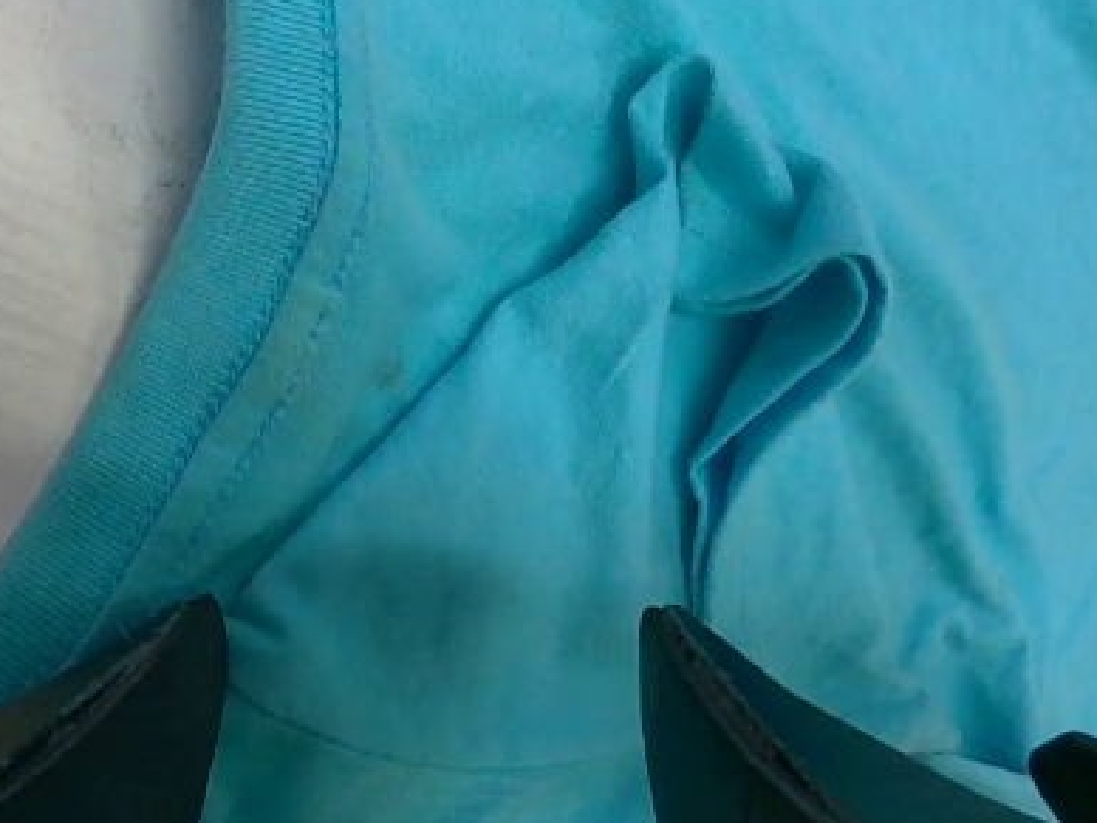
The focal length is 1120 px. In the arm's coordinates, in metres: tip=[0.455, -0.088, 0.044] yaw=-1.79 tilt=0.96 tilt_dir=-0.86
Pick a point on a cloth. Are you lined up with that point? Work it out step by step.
Cloth: at (507, 453)
Spot straight below the gripper: (347, 590)
Gap right in the picture ≈ 0.030 m
Gap up in the picture ≈ 0.018 m
Picture right, in the arm's axes = (cos(yaw), sin(yaw)) = (cos(-1.79), sin(-1.79)) = (-0.217, -0.976)
Picture up, in the arm's axes = (-sin(yaw), cos(yaw)) = (0.976, -0.217)
Move = gap right · picture right + gap up · picture up = 0.030 · (-0.217, -0.976) + 0.018 · (0.976, -0.217) = (0.011, -0.033) m
New position = tip + move = (0.455, -0.088) + (0.011, -0.033) = (0.466, -0.121) m
Length of the move = √(0.011² + (-0.033)²) = 0.035 m
Lined up (within 0.02 m)? 0.035 ≥ 0.02, so no
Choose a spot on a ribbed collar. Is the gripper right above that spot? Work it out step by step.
Ribbed collar: at (267, 142)
Spot straight below the gripper: (347, 590)
Gap right in the picture ≈ -0.014 m
Gap up in the picture ≈ 0.061 m
Picture right, in the arm's axes = (cos(yaw), sin(yaw)) = (cos(-1.79), sin(-1.79)) = (-0.217, -0.976)
Picture up, in the arm's axes = (-sin(yaw), cos(yaw)) = (0.976, -0.217)
Move = gap right · picture right + gap up · picture up = -0.014 · (-0.217, -0.976) + 0.061 · (0.976, -0.217) = (0.063, 0.000) m
New position = tip + move = (0.455, -0.088) + (0.063, 0.000) = (0.518, -0.088) m
Length of the move = √(0.063² + 0.000²) = 0.063 m
Lined up (within 0.02 m)? 0.063 ≥ 0.02, so no
